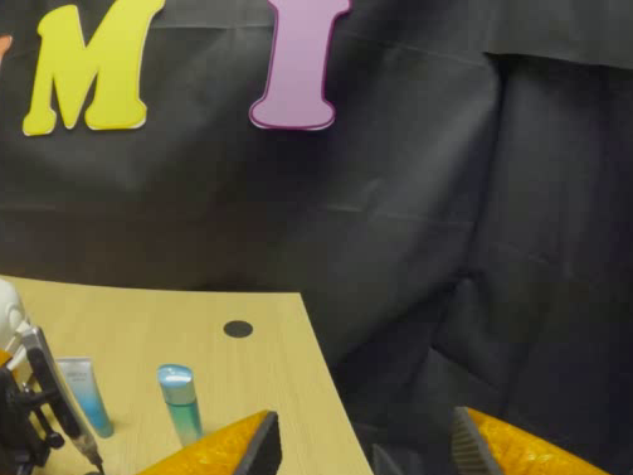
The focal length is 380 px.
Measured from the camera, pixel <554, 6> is 53.8 cm away.
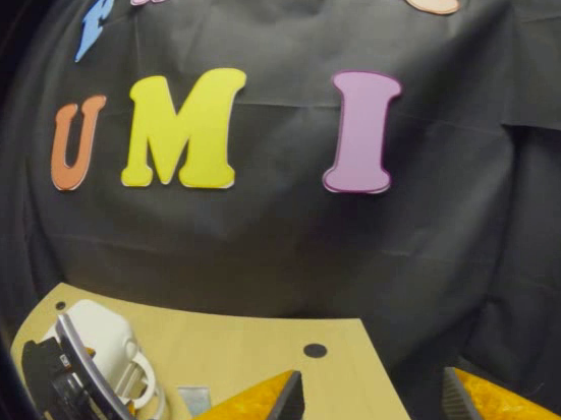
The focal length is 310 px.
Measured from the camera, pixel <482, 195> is 70.6 cm away.
